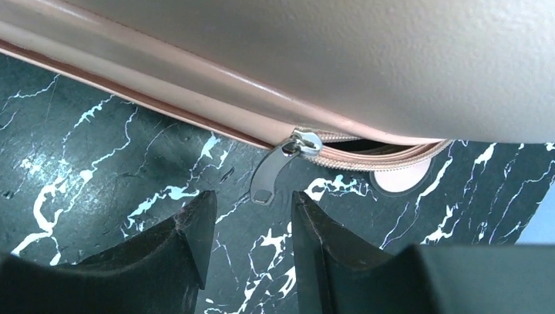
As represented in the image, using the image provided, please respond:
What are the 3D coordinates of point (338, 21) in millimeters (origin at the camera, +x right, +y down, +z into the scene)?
(11, -25, 62)

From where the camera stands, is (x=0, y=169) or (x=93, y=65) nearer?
(x=93, y=65)

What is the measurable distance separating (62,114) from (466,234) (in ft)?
1.21

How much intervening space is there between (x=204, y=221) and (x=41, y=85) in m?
0.15

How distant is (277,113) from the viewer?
108mm

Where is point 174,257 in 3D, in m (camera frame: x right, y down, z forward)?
(-0.025, 0.025, 0.081)

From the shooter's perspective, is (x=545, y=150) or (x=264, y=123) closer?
(x=264, y=123)

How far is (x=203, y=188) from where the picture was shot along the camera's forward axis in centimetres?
23.4

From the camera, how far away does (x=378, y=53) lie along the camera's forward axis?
0.07m

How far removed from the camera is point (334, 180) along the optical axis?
0.28 metres

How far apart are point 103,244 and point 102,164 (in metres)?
0.05

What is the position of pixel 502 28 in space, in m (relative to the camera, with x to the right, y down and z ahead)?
(0.035, -0.020, 0.052)

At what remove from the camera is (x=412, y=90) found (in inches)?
2.97

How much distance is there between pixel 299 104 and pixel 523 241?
403 mm

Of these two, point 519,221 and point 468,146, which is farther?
point 519,221

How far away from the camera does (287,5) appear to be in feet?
0.20

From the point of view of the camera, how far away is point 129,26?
0.08 m

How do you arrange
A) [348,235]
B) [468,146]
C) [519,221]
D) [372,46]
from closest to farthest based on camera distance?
1. [372,46]
2. [348,235]
3. [468,146]
4. [519,221]

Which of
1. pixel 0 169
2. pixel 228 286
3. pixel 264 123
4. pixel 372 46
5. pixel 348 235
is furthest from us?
pixel 228 286

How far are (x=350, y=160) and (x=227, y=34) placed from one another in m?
0.08

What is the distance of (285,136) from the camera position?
0.12 metres

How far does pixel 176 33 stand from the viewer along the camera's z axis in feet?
0.26

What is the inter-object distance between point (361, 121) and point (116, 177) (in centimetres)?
16.8
